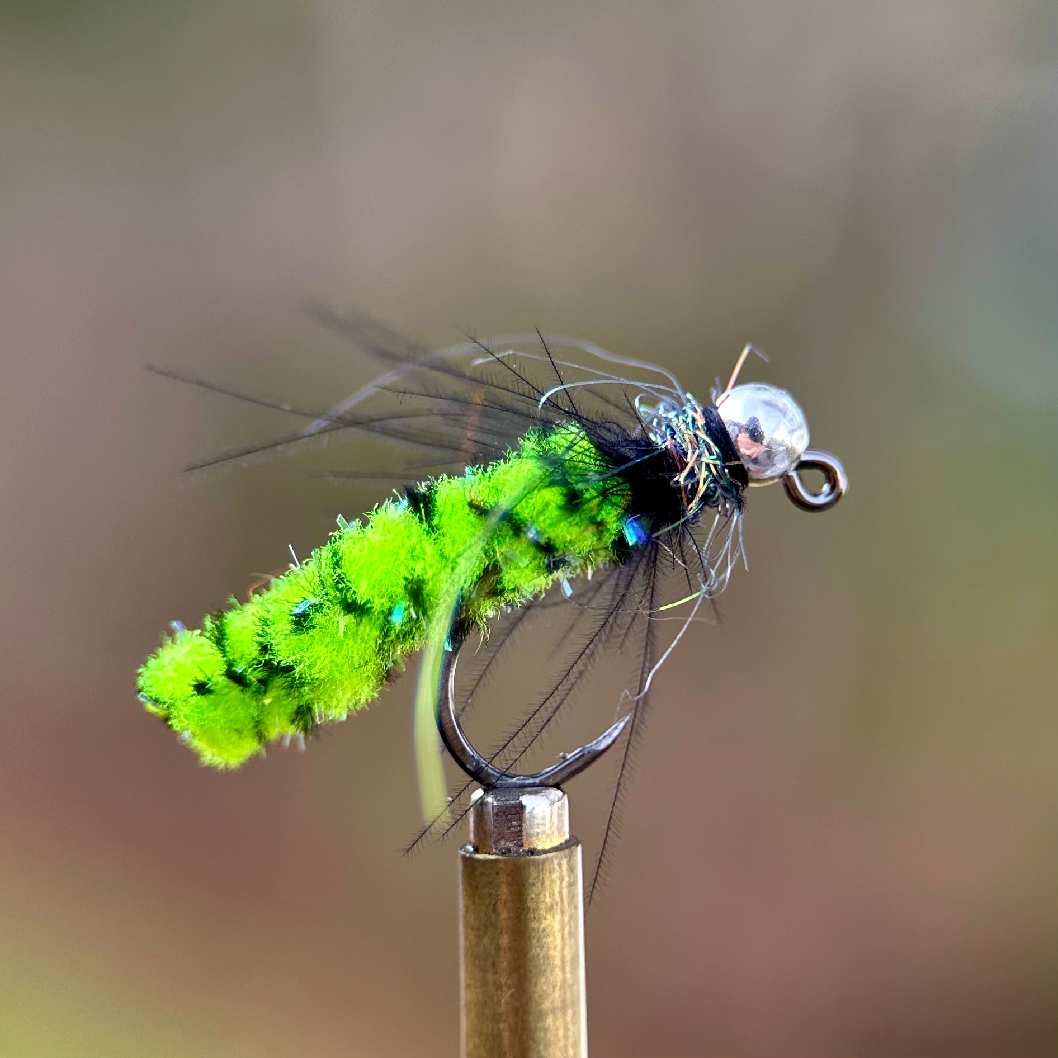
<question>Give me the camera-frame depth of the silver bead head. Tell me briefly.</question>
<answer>It's about 4.4 centimetres away.</answer>
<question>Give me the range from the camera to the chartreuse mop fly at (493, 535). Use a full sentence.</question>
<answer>The camera is 4.4 centimetres from the chartreuse mop fly at (493, 535).</answer>
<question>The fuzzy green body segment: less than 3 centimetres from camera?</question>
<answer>No</answer>
